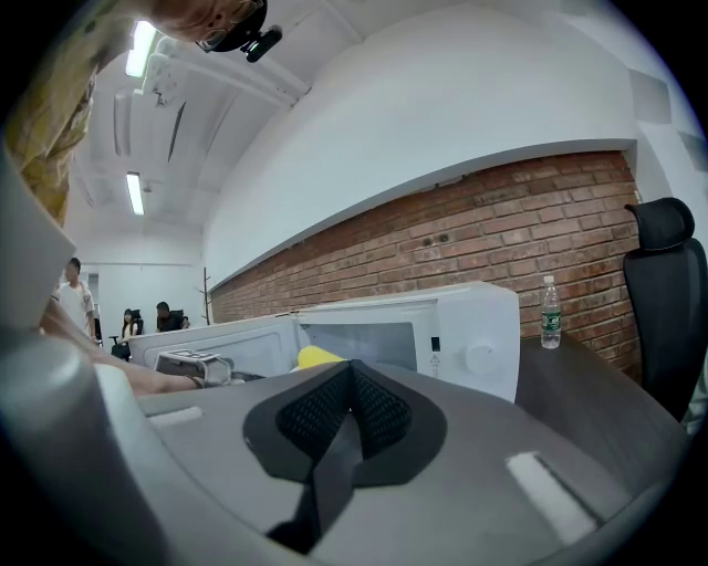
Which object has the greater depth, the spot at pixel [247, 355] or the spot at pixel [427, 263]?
the spot at pixel [427, 263]
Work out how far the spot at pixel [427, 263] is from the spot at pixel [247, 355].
~70.5 cm
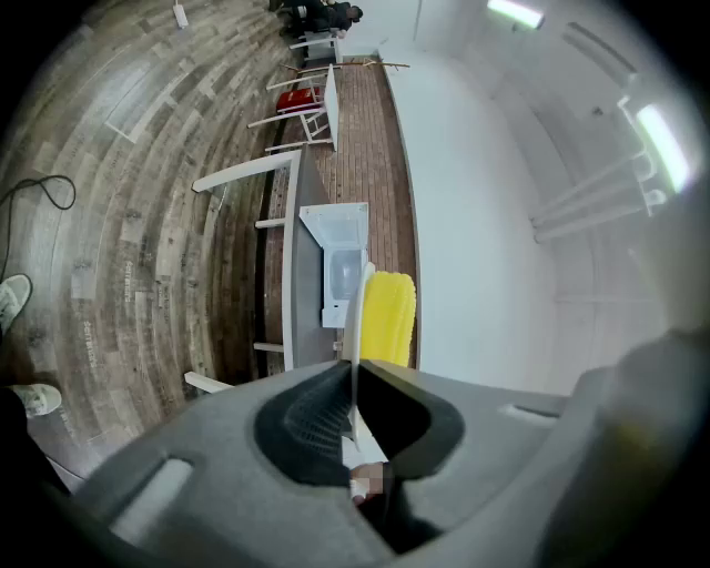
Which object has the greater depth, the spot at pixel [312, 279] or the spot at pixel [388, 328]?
the spot at pixel [312, 279]
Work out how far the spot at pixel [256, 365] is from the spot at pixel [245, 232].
~120.0 cm
